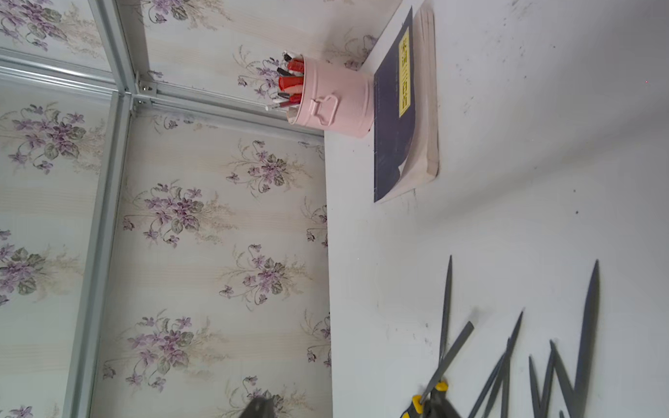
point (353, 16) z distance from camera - 0.539 m.
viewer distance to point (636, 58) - 0.192 m.
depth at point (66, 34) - 0.579 m.
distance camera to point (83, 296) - 0.540 m.
